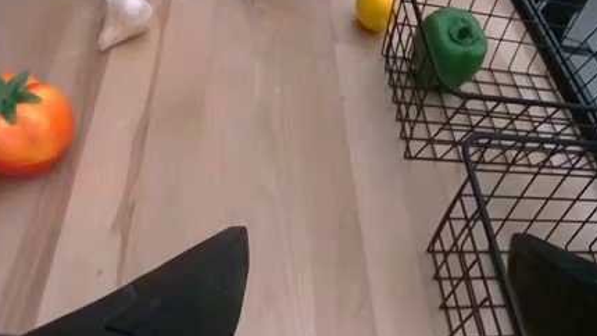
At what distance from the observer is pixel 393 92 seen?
502mm

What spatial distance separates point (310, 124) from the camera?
17.79 inches

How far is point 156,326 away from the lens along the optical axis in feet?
0.211

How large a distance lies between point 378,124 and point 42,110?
29.7 cm

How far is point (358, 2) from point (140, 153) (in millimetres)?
319

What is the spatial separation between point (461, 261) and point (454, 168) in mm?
109

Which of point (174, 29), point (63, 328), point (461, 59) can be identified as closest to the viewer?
point (63, 328)

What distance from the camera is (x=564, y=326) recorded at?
0.079m

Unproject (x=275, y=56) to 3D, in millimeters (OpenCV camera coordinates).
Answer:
(-24, -124, 504)

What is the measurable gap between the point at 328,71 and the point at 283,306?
0.272 m

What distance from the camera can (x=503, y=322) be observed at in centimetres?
35.7

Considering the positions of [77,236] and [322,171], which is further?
[322,171]

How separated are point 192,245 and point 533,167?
1.192 ft

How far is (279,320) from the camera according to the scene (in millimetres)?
334

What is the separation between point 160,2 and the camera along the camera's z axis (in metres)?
0.524

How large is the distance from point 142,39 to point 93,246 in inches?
9.31

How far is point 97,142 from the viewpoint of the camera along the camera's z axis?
400mm

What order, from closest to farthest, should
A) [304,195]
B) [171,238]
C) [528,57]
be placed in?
1. [171,238]
2. [304,195]
3. [528,57]

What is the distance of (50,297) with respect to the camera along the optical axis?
0.321m

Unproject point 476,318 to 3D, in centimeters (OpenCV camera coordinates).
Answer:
(13.9, 11.7, 33.6)

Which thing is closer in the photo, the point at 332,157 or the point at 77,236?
the point at 77,236

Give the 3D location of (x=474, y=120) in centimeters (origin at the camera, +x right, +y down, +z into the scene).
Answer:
(20.1, -5.5, 49.8)
